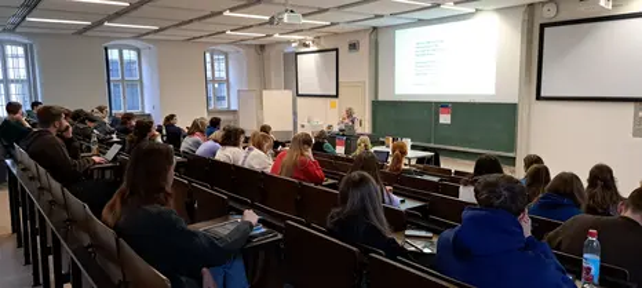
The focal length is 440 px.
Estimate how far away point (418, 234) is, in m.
2.545
